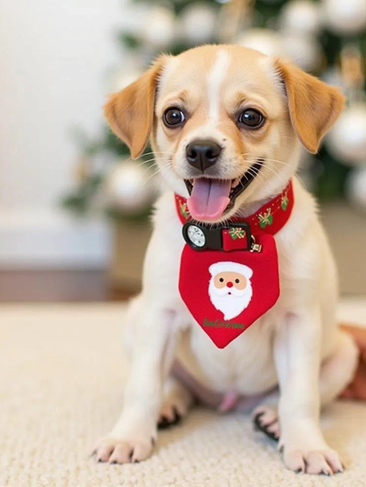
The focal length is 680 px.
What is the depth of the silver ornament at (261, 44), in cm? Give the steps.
Edge pixels: (237, 36), (281, 52)
Actual size ≈ 18.0 cm
Size in pixels = sqrt((281 - 237)^2 + (52 - 36)^2) = 47 px
Depth = focal length * actual size / size in pixels = 680 * 18.0 / 47 = 260.4 cm
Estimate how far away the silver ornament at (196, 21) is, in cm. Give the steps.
Edge pixels: (198, 3), (198, 44)
Actual size ≈ 17.2 cm
Size in pixels = 44 - 3 = 41 px
Depth = focal length * actual size / size in pixels = 680 * 17.2 / 41 = 285.3 cm
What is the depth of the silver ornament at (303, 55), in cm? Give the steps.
Edge pixels: (282, 53), (321, 53)
Actual size ≈ 15.2 cm
Size in pixels = 321 - 282 = 39 px
Depth = focal length * actual size / size in pixels = 680 * 15.2 / 39 = 265.0 cm
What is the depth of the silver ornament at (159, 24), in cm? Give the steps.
Edge pixels: (158, 6), (158, 47)
Actual size ≈ 17.5 cm
Size in pixels = 47 - 6 = 41 px
Depth = focal length * actual size / size in pixels = 680 * 17.5 / 41 = 290.2 cm
